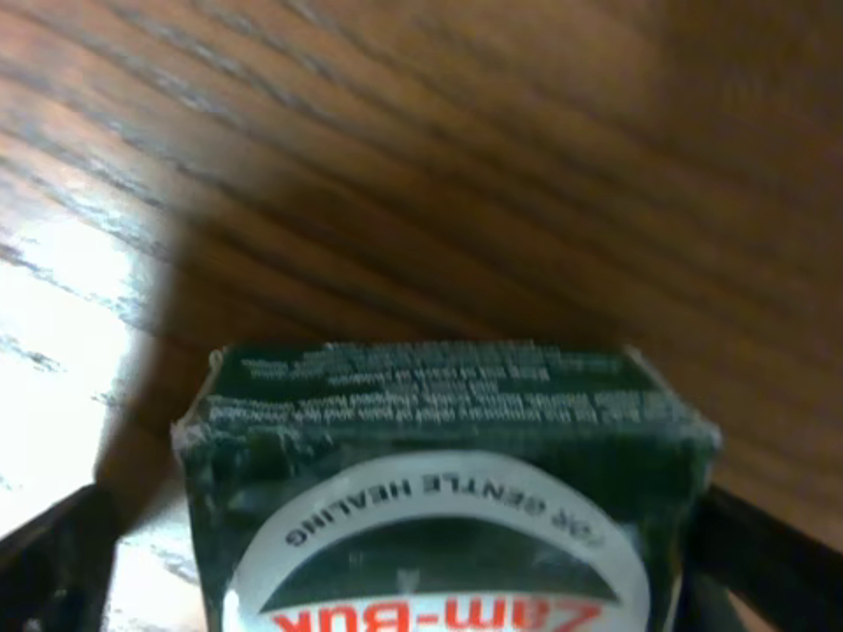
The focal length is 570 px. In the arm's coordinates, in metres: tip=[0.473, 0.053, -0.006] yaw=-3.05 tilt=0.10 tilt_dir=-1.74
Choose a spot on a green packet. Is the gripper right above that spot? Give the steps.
Green packet: pixel (446, 485)
Spot straight below the gripper: (357, 522)
Offset right in the picture ≈ 0.010 m
Offset up in the picture ≈ 0.023 m
Picture right, in the arm's axes = (cos(yaw), sin(yaw)) = (cos(-3.05), sin(-3.05)) = (-0.996, -0.091)
Picture up, in the arm's axes = (-sin(yaw), cos(yaw)) = (0.091, -0.996)
Move = offset right · picture right + offset up · picture up = 0.010 · (-0.996, -0.091) + 0.023 · (0.091, -0.996) = (-0.008, -0.024) m
Target = tip + move = (0.473, 0.053) + (-0.008, -0.024) = (0.465, 0.029) m
Length of the move = √((-0.008)² + (-0.024)²) = 0.025 m
Lined up (within 0.02 m)? 0.025 ≥ 0.02, so no
